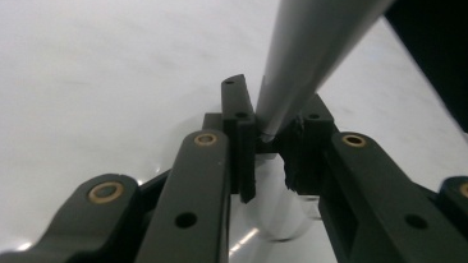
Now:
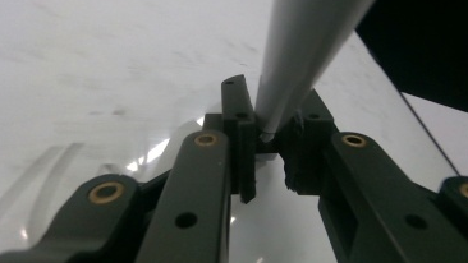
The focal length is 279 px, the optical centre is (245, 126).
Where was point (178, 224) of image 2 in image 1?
on the gripper
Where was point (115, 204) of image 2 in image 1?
on the gripper
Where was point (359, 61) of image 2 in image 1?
[434, 115]
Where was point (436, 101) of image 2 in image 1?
out of view
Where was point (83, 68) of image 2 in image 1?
hidden
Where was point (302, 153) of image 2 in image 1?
on the gripper
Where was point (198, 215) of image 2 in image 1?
on the gripper
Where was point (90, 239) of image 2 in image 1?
on the gripper
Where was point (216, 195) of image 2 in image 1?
on the gripper
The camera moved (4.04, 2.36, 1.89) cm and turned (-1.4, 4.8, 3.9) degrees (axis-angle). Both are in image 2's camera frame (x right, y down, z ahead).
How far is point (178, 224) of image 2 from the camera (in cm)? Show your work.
Match in image 1: it moves with the camera, so can't triangulate
Depth ≈ 5.4 cm
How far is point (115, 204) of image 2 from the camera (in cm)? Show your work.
Match in image 1: it moves with the camera, so can't triangulate
Depth ≈ 5.8 cm
